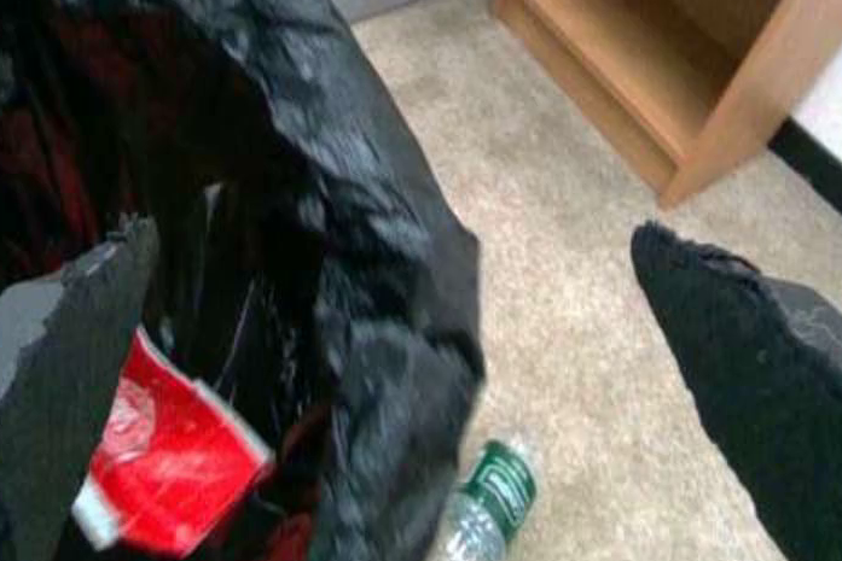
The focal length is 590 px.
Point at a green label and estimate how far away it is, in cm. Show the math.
Pixel: (501, 484)
Opposite edges: (482, 506), (527, 468)
Apparent size = √((527 − 482)² + (506 − 468)²) = 59 px
Physical size ≈ 5.1 cm
Distance from the camera = focal length × physical size / apparent size = 590 × 5.1 / 59 = 51.0 cm
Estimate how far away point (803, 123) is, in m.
0.97
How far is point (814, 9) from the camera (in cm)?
74.0
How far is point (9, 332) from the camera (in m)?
0.08
